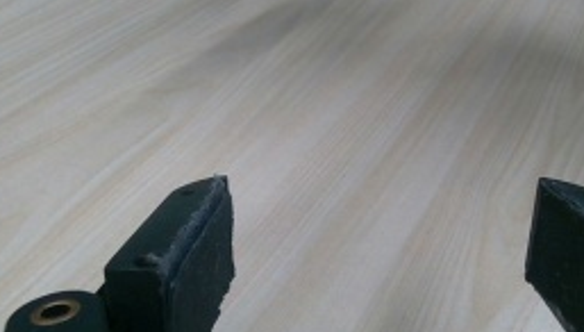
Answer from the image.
[request] Depth of the spot at (203, 73) from the viewer? A rough figure will do.
[reply] 261 mm or so.
[request] Depth of the spot at (194, 278) from the viewer? A rough figure will do.
[reply] 80 mm or so.
[request] Depth of the spot at (5, 28) from the viewer? A rough figure will do.
[reply] 284 mm or so.
[request] Depth of the spot at (330, 235) from the viewer? A rough figure will do.
[reply] 194 mm or so.
[request] Depth of the spot at (382, 112) from the viewer? A rough figure will do.
[reply] 242 mm or so.
[request] Depth of the spot at (412, 23) from the viewer? A rough figure will do.
[reply] 297 mm or so.
